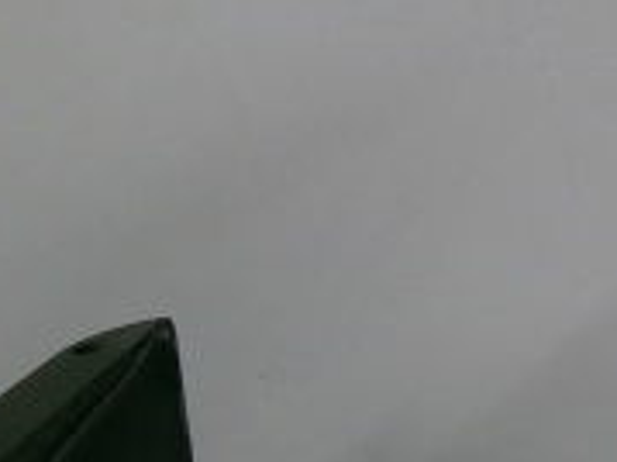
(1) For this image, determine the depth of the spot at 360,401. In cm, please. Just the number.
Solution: 14.5
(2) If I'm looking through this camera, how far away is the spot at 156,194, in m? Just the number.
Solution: 0.175
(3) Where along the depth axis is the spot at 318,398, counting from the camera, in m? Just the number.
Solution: 0.146
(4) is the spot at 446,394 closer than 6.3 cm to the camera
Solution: no
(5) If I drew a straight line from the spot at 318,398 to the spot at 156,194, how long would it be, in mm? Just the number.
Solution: 60
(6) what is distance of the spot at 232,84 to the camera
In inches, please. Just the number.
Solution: 7.6
